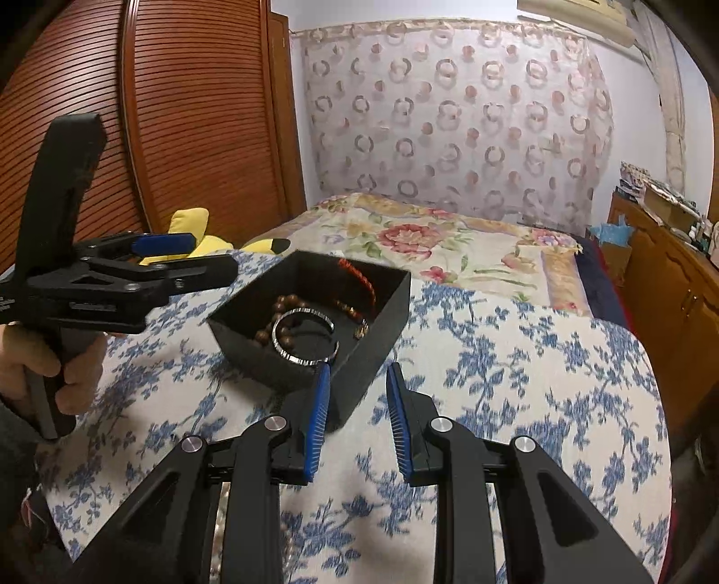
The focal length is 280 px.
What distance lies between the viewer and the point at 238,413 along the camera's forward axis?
0.642 ft

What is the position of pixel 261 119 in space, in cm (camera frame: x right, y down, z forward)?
(-44.1, -84.0, 100.6)

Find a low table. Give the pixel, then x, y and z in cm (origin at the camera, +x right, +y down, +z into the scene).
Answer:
(517, 360), at (14.3, 5.1, 21.5)

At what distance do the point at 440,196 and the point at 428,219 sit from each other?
2.703 feet

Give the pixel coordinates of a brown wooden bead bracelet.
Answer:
(270, 326)

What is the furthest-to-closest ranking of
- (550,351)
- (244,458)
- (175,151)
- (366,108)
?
(366,108)
(175,151)
(550,351)
(244,458)

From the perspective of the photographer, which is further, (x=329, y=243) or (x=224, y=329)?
(x=329, y=243)

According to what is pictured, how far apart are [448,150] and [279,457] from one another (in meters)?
2.053

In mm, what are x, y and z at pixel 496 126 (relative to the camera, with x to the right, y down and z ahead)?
(933, -1185, 1413)

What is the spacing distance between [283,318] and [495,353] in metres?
0.194

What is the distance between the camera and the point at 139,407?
191 mm

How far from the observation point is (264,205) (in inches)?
47.61

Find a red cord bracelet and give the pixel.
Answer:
(360, 275)

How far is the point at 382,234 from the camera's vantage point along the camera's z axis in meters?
1.127

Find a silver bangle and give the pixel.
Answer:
(304, 335)

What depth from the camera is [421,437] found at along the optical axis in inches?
2.99

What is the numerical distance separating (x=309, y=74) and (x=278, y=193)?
4.317ft

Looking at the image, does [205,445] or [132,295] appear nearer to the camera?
[205,445]

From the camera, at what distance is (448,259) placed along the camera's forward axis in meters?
0.935

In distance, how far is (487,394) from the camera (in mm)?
193

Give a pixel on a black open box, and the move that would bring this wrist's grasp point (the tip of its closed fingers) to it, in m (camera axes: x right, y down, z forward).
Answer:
[382,319], offset (0.016, -0.025, 0.068)

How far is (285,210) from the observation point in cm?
135.4
